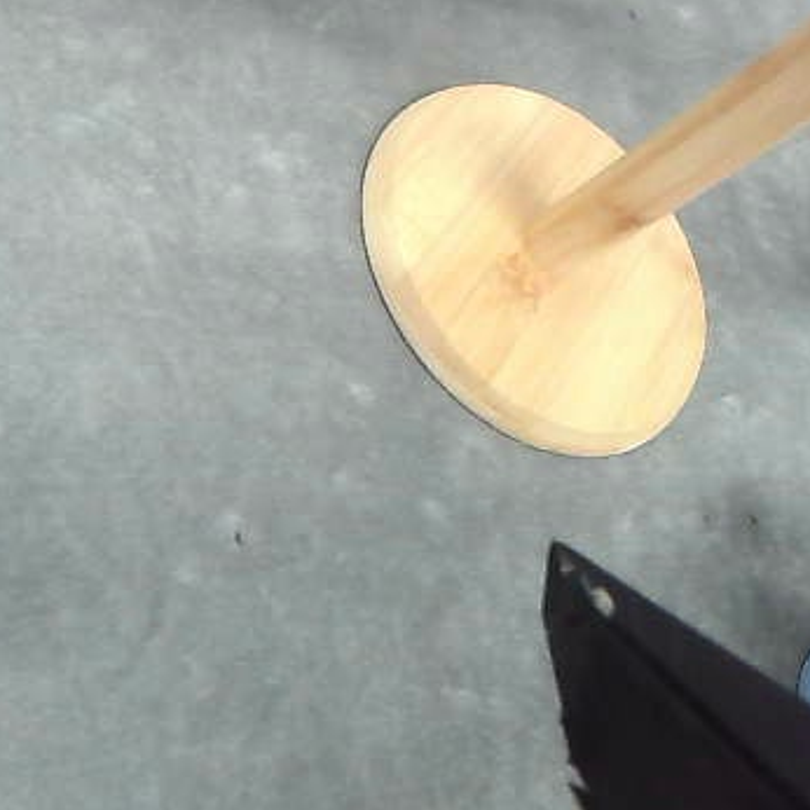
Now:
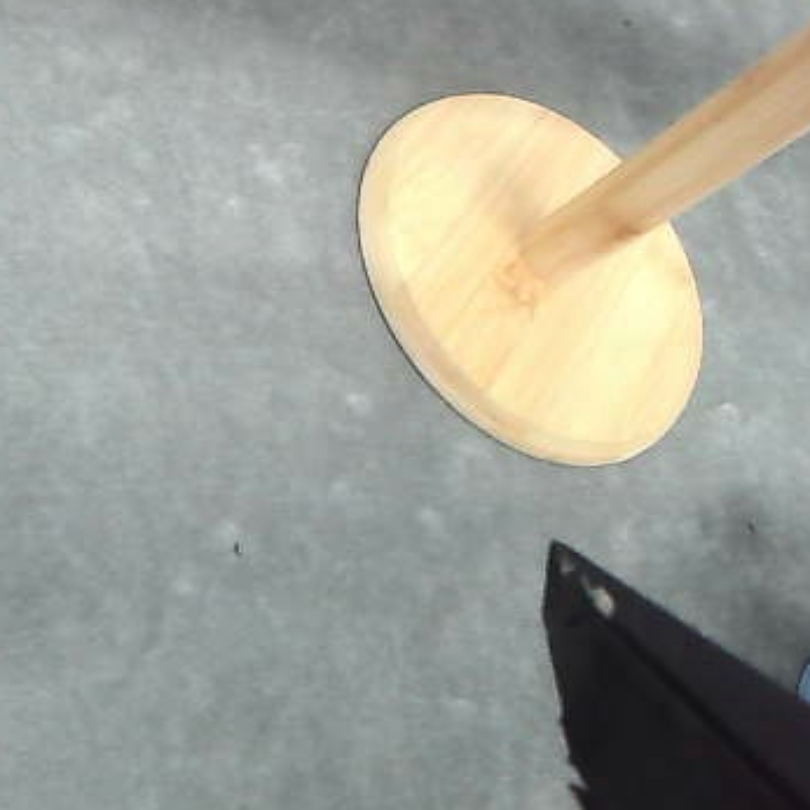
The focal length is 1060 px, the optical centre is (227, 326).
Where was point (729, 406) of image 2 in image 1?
[731, 398]
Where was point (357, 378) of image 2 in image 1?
[359, 368]
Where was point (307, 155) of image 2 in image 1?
[310, 145]
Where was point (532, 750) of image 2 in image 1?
[533, 740]
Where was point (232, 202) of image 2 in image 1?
[236, 191]
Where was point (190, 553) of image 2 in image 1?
[192, 542]
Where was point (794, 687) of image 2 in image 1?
[795, 683]
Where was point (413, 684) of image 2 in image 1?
[414, 674]
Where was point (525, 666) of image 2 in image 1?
[526, 656]
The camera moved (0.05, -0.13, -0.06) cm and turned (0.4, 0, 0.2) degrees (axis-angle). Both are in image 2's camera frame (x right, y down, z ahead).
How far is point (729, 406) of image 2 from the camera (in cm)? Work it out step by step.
In image 1: (731, 398)
Lens distortion: small
With the camera's turn undone = (731, 398) rotated by (-0.4, 0, -0.2) degrees = (732, 404)
Parallax in x = 732 - 729 = 3 px, too small to triangulate
Depth: about 43.1 cm
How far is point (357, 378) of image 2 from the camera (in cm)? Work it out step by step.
In image 1: (359, 368)
Lens distortion: small
With the camera's turn undone = (359, 368) rotated by (-0.4, 0, -0.2) degrees = (359, 375)
Parallax in y = 375 - 378 = -3 px, too small to triangulate
Depth: about 35.6 cm
